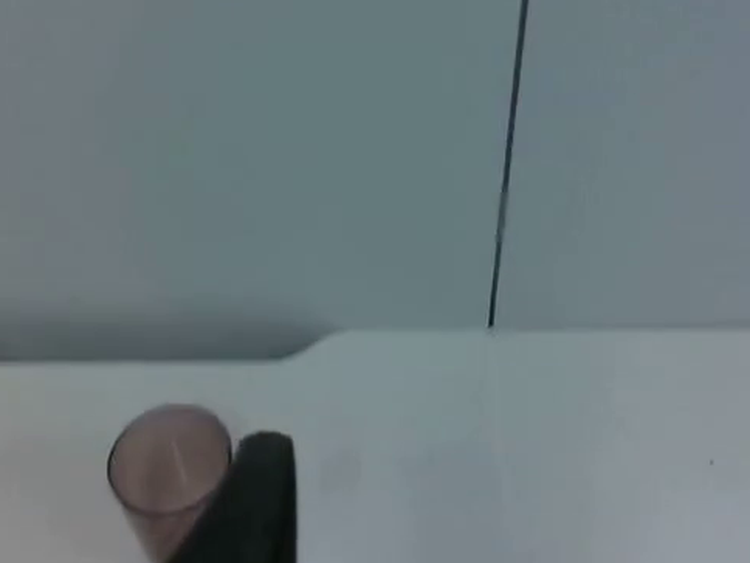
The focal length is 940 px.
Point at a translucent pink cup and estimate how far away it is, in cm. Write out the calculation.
Pixel: (171, 456)
Edges: (129, 520), (204, 408)
Span in the image = √((204 - 129)² + (520 - 408)²) = 135 px
True span ≈ 7.4 cm
Distance = focal length × true span / span in the image = 940 × 7.4 / 135 = 51.5 cm
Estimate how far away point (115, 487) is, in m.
0.519
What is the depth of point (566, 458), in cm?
62.4
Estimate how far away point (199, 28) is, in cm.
51.9
